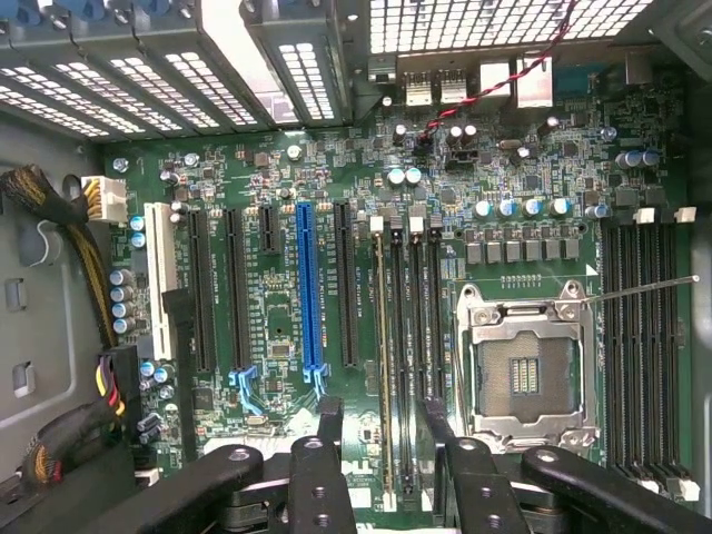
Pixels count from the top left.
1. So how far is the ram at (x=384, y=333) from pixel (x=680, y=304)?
0.161 metres
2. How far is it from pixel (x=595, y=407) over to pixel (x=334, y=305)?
0.154 metres
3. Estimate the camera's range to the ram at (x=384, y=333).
0.233 metres
